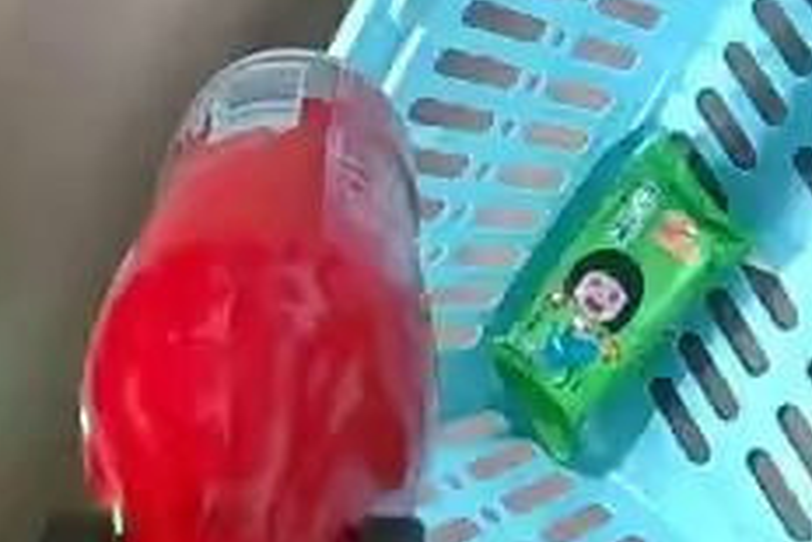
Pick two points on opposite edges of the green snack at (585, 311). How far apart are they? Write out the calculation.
Actual size ≈ 11.5 cm
Endpoints: (515, 396), (698, 179)
Size in the image = √((698 - 515)² + (396 - 179)²) = 284 px
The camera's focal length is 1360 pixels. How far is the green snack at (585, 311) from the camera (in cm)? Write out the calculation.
Distance = focal length × actual size / size in the image = 1360 × 11.5 / 284 = 55.1 cm
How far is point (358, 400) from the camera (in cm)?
16.5
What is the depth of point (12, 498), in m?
0.767
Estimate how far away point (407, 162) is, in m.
0.245
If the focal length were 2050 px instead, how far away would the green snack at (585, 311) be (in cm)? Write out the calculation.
Distance = focal length × actual size / size in the image = 2050 × 11.5 / 284 = 83.0 cm
